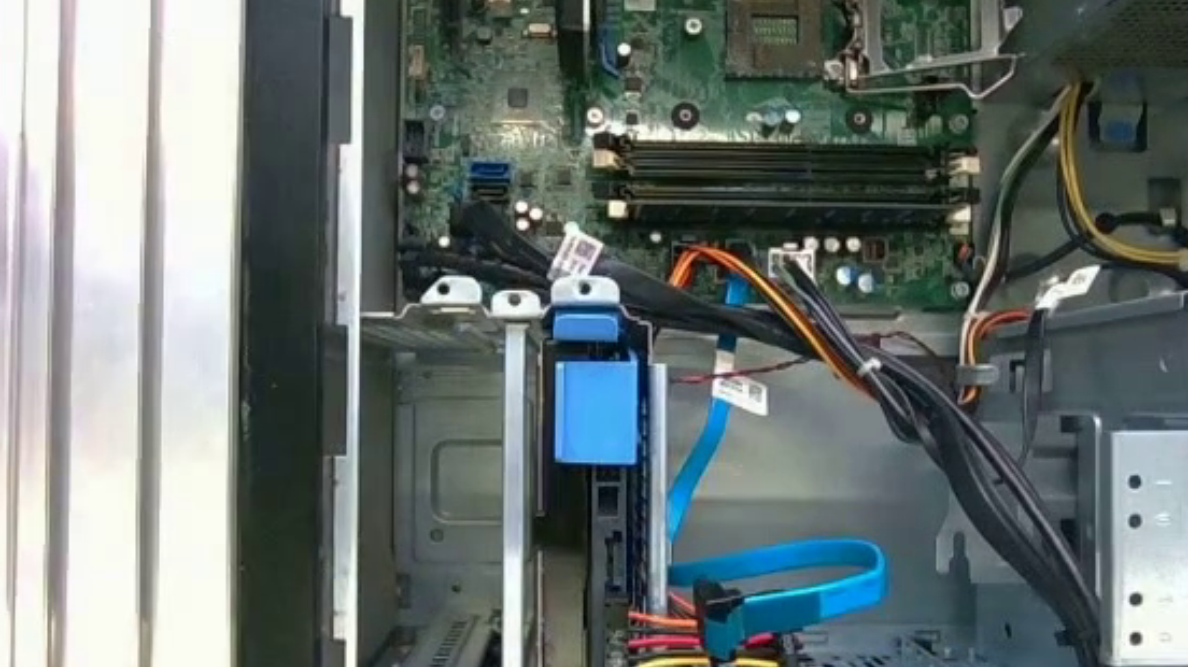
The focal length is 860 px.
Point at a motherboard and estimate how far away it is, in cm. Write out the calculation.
Position in the image: (635, 26)
Endpoints: (405, 82), (960, 82)
Span in pixels = 960 − 405 = 555 px
Physical span ≈ 23.5 cm
Depth = focal length × physical span ÷ span in pixels = 860 × 23.5 ÷ 555 = 36.4 cm
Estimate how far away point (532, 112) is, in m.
0.36
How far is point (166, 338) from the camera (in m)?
0.37
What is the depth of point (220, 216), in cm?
37.4
